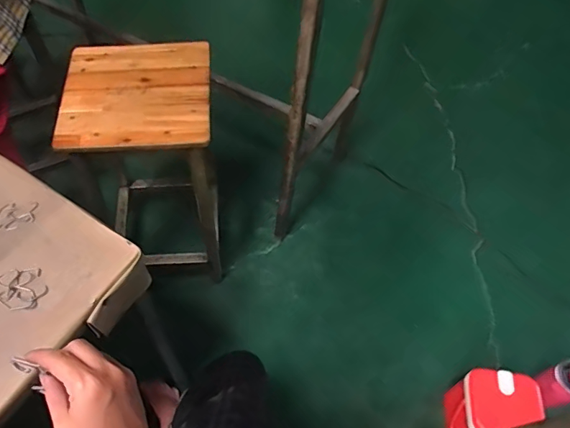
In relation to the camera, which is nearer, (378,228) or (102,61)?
(102,61)

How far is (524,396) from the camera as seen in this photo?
3.623 ft

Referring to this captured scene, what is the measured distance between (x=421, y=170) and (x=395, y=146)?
13.0 cm

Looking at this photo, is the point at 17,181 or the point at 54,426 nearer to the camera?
the point at 54,426

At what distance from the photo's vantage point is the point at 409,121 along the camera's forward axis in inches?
73.52

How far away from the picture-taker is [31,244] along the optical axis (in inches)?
21.04

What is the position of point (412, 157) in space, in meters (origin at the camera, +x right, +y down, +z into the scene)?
(0.458, -0.202, 1.781)

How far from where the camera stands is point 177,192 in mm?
1447

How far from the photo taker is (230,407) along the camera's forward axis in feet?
1.896

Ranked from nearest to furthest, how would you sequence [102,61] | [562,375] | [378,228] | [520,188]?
[102,61] → [562,375] → [378,228] → [520,188]

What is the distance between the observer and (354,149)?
1748mm

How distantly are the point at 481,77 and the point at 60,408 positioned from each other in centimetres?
205.4

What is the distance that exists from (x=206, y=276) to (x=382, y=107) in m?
1.002

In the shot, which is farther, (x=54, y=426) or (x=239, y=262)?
(x=239, y=262)

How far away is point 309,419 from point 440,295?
0.569 meters

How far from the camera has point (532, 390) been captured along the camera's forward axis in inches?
43.82

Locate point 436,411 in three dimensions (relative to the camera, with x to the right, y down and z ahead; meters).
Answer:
(0.400, 0.531, 1.277)

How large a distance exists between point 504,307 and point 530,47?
117.6 cm

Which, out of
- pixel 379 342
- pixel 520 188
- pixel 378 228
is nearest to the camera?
pixel 379 342

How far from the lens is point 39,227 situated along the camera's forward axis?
1.803 ft

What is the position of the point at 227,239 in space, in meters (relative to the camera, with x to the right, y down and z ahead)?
(-0.197, 0.085, 1.536)

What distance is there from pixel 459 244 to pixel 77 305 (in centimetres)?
134.2

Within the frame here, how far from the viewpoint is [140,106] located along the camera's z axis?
89.0 cm
